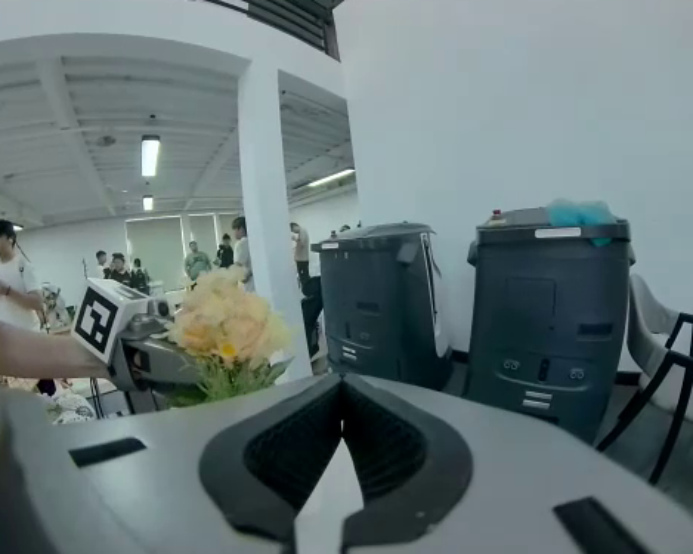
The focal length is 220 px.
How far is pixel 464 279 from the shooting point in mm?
1465

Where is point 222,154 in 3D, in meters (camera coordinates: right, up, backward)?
(-1.791, 1.753, -2.683)

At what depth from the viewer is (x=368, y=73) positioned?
1528 millimetres

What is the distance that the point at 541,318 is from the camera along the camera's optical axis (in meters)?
0.57

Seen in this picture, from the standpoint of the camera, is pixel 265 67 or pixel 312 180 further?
pixel 312 180

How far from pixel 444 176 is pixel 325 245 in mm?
1006

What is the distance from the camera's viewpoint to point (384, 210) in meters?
1.77

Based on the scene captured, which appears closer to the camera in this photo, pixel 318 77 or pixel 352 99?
pixel 318 77

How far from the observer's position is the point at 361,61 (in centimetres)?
152.8

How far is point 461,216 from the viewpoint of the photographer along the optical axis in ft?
4.58

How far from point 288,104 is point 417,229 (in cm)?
209.3

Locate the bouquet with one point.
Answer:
(226, 328)

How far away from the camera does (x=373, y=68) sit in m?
1.49

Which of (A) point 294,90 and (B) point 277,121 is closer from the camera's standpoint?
(B) point 277,121

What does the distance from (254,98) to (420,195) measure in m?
1.34

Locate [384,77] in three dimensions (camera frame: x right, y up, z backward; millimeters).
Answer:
(332, 1661, -1452)

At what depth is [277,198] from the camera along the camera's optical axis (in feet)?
4.35

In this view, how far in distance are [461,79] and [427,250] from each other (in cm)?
127.0
